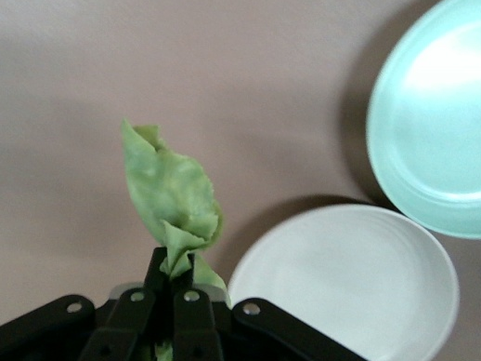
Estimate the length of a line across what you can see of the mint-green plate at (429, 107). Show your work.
Physical span ≈ 16.7 cm
Edges: (428, 11), (428, 227)
Span in pixels = 227 - 11 = 216 px
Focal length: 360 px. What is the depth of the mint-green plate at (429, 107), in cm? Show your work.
Distance from the camera = focal length · physical span / span in pixels = 360 · 16.7 / 216 = 27.8 cm
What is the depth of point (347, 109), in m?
0.29
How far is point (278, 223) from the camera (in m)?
0.32
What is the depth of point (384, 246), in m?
0.31
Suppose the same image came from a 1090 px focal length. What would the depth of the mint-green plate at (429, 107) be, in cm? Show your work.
Distance from the camera = focal length · physical span / span in pixels = 1090 · 16.7 / 216 = 84.3 cm
